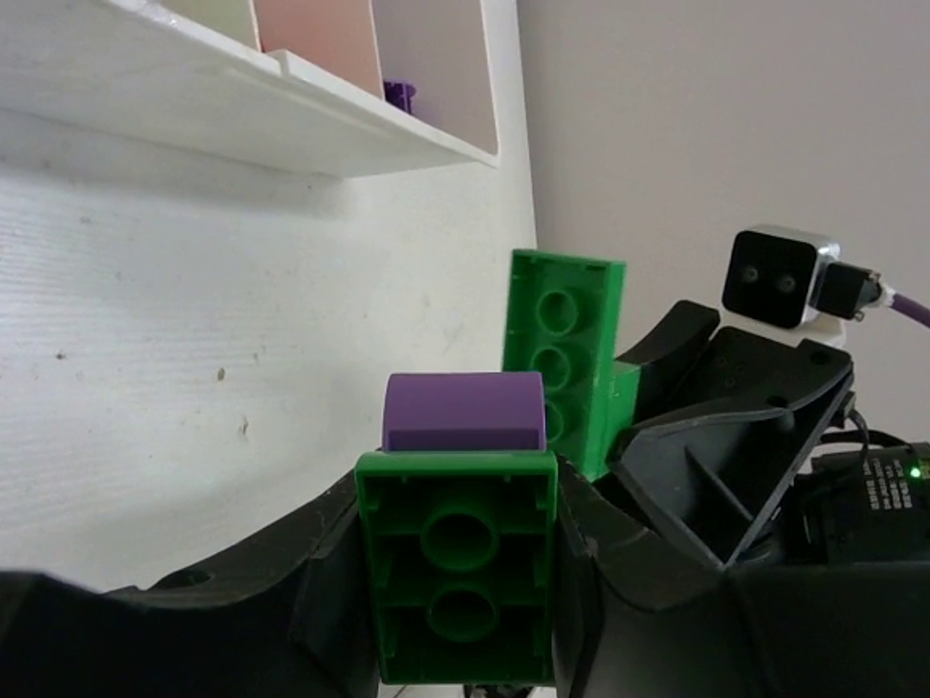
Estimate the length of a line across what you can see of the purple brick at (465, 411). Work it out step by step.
Actual size ≈ 3.1 cm
Endpoints: (384, 411), (544, 411)
Apparent size = 544 - 384 = 160 px
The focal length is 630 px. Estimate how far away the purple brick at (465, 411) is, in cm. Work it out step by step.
Depth = focal length · actual size / apparent size = 630 · 3.1 / 160 = 12.2 cm
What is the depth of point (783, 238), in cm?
28.2
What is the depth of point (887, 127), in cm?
69.9
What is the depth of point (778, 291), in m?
0.29
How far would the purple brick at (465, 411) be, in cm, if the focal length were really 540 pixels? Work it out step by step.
Depth = focal length · actual size / apparent size = 540 · 3.1 / 160 = 10.5 cm
